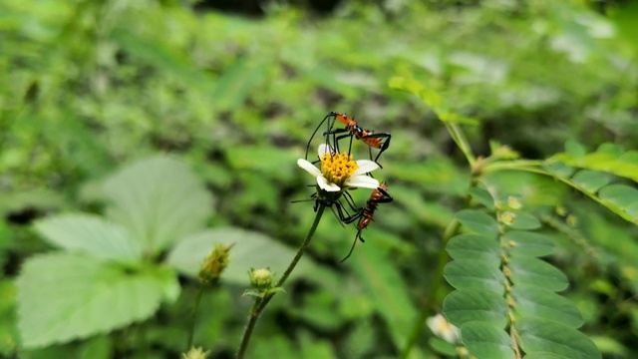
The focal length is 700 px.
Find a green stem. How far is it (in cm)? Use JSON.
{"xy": [194, 316], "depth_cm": 13.2}
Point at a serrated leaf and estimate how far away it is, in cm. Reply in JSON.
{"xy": [238, 254], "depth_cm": 19.1}
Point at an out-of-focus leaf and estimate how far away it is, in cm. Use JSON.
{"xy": [80, 298], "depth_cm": 17.1}
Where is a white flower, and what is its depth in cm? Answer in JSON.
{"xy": [340, 171], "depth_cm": 12.1}
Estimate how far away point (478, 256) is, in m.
0.127
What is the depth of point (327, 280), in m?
0.243
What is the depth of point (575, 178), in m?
0.138
